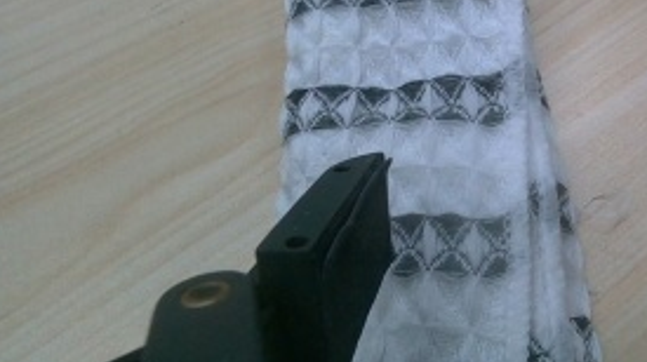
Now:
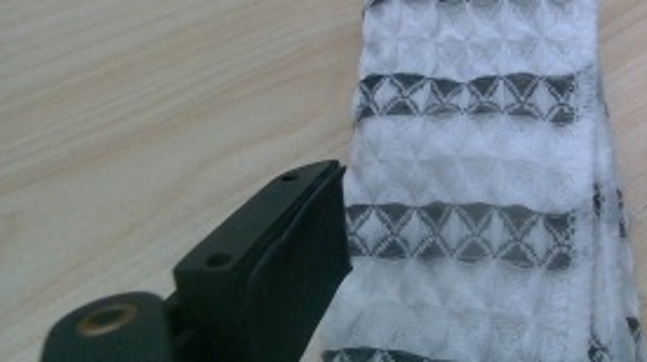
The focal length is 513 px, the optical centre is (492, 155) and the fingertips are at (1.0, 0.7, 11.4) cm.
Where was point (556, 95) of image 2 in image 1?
[485, 94]
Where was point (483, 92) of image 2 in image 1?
[411, 98]
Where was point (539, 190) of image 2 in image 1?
[471, 196]
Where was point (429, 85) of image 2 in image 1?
[355, 95]
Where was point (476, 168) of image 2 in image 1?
[406, 178]
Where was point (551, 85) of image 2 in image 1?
[479, 85]
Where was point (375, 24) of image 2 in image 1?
[297, 36]
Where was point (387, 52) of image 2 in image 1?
[309, 65]
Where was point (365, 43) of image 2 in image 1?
[289, 57]
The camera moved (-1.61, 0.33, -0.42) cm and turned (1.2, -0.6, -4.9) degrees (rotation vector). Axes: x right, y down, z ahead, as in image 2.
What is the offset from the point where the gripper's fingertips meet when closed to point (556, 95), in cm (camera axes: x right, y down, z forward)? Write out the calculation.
Match in image 1: (485, 94)
Lens distortion: small
With the camera's turn undone = (485, 94) rotated by (-1.2, 0.6, 4.9) degrees = (495, 105)
Parallax in x = 495 - 556 = -61 px
Pixels from centre = 495 - 492 = 3 px
Depth = (focal length × move right - pixels from centre × move ahead) / parallax = (513 × (-1.61) - 3 × (-0.42)) / (-61) = (-825.93 - (-1.26)) / (-61) = -824.67 / (-61) = 13.5 cm
Right of the camera = (x - centre x) × depth / focal length = (556 - 492) × 13.5 / 513 = 1.7 cm
Down from the camera = (y - centre y) × depth / focal length = (95 - 155) × 13.5 / 513 = -1.6 cm
From the fingertips = (right, down, depth) - fingertips = (1.7, -1.6, 13.5) - (1.0, 0.7, 11.4) = (0.7, -2.3, 2.1) cm
Would the fingertips close on that exact spot? no
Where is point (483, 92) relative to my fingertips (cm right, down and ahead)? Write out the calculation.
Match in image 1: (411, 98)
Lens distortion: small
With the camera's turn undone = (411, 98) rotated by (-1.2, 0.6, 4.9) degrees = (421, 102)
Parallax in x = 421 - 483 = -62 px
Pixels from centre = 421 - 492 = -71 px
Depth = (focal length × move right - pixels from centre × move ahead) / parallax = (513 × (-1.61) - (-71) × (-0.42)) / (-62) = (-825.93 - 29.82) / (-62) = -855.75 / (-62) = 13.8 cm
Right of the camera = (x - centre x) × depth / focal length = (483 - 492) × 13.8 / 513 = -0.2 cm
Down from the camera = (y - centre y) × depth / focal length = (92 - 155) × 13.8 / 513 = -1.7 cm
From the fingertips = (right, down, depth) - fingertips = (-0.2, -1.7, 13.8) - (1.0, 0.7, 11.4) = (-1.2, -2.4, 2.4) cm
Would the fingertips close on that exact spot? no
